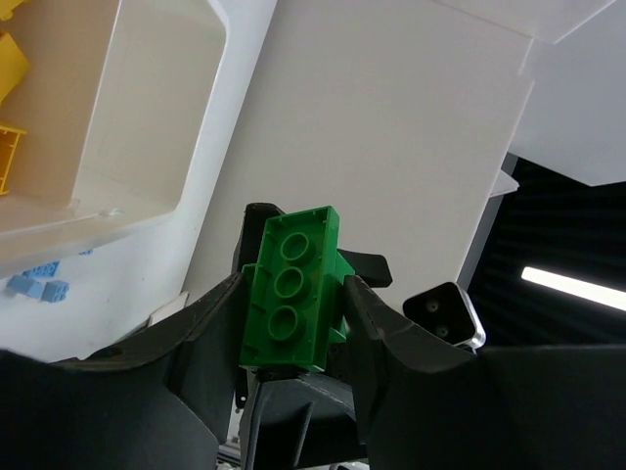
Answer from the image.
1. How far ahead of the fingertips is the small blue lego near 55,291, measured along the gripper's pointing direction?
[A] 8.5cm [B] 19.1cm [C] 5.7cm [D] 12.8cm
[A]
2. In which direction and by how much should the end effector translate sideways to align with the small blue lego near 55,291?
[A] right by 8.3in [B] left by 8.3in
[B]
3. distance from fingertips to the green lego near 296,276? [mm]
5mm
